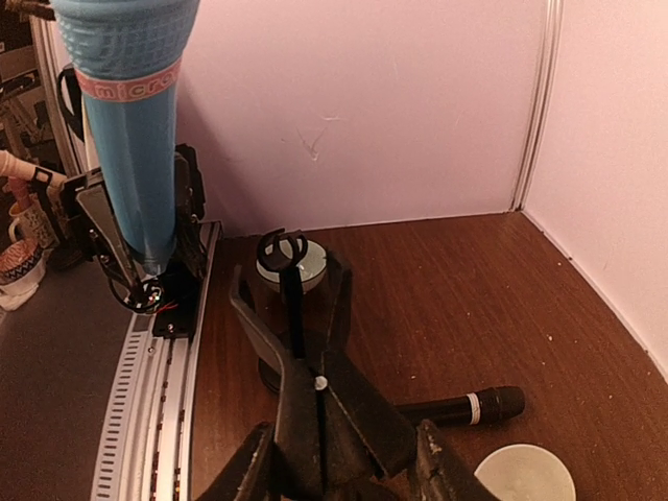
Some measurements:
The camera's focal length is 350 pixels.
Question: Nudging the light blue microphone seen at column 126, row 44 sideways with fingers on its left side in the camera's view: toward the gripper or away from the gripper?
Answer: toward the gripper

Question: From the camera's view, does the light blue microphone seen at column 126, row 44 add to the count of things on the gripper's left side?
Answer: yes

